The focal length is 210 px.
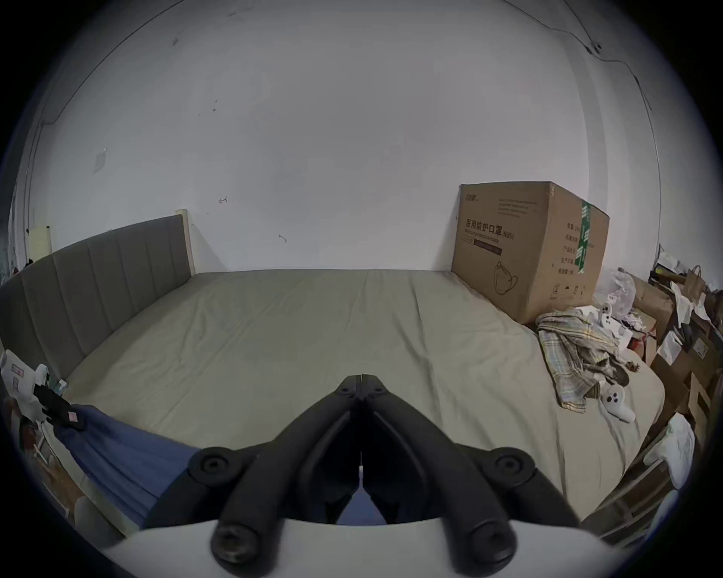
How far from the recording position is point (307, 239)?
102.7 centimetres

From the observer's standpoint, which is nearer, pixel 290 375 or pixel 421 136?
pixel 290 375

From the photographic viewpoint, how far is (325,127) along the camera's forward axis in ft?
2.70

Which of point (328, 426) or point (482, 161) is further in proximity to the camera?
point (482, 161)

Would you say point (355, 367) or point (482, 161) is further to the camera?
point (482, 161)

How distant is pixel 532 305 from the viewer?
0.58 meters

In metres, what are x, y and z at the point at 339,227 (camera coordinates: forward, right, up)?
(1.023, -0.107, 0.304)

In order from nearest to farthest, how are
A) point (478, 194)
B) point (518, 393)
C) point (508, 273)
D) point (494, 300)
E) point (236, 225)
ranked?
point (518, 393)
point (508, 273)
point (494, 300)
point (478, 194)
point (236, 225)

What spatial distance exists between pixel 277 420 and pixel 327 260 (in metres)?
0.86

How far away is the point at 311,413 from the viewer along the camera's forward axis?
0.08 m

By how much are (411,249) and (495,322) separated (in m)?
0.61

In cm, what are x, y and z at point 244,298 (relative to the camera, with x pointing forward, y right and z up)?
(72.1, -43.3, -3.5)

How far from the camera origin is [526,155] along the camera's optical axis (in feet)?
2.88

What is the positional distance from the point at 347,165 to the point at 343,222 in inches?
11.28

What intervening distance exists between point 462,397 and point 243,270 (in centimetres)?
113.4

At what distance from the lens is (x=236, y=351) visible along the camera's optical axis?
450 millimetres

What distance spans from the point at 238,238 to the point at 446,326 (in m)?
1.05

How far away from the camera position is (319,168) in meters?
0.90

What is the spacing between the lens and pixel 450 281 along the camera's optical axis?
0.97 m

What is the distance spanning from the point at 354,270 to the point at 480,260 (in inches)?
24.01

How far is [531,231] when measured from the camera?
54.5 centimetres

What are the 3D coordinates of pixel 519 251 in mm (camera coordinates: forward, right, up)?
(612, 558, 132)

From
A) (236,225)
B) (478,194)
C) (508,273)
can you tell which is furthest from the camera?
(236,225)
